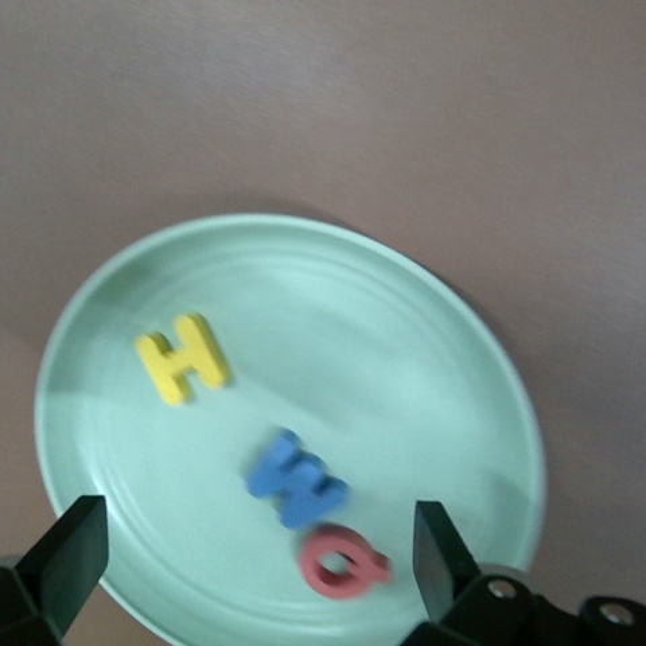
Question: What's the camera depth reading for the glossy pale green plate at pixel <452, 365>? Answer in inches. Return JSON.
Answer: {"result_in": 7.5}

Question: Move the jaws to point at the glossy pale green plate at pixel <452, 365>: how far each way? Answer in inches. Return JSON. Positive means left and down.
Answer: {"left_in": -2.7, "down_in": -1.8}

